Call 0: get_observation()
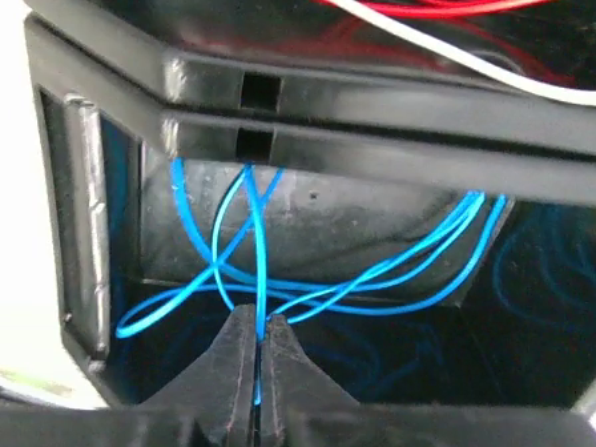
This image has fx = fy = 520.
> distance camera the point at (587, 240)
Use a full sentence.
The distance from the camera to the point at (587, 240) comes out to 174 mm.
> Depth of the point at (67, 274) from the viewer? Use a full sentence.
The distance from the camera to the point at (67, 274) comes out to 167 mm.
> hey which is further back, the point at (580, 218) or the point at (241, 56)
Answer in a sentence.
As for the point at (580, 218) and the point at (241, 56), the farther away is the point at (580, 218).
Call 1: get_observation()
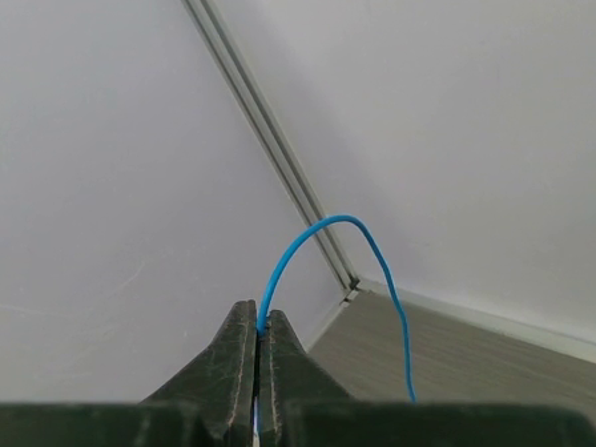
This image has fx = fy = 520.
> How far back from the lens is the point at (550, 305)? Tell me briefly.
The depth of the point at (550, 305) is 700 mm.
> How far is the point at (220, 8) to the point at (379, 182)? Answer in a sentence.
The vector from the point at (220, 8) to the point at (379, 182) has a length of 331 mm.
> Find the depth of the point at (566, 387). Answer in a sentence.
From the lens, the point at (566, 387) is about 645 mm away.
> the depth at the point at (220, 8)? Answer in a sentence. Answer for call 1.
The z-distance from the camera to the point at (220, 8) is 735 mm.
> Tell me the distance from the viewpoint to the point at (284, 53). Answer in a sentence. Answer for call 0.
The camera sees the point at (284, 53) at a depth of 99 mm.
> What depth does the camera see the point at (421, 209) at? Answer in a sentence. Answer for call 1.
Looking through the camera, the point at (421, 209) is about 743 mm away.
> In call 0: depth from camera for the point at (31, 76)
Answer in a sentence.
From where the picture was taken, the point at (31, 76) is about 131 mm away.
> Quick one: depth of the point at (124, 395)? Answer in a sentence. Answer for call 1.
Along the camera's viewing axis, the point at (124, 395) is 729 mm out.
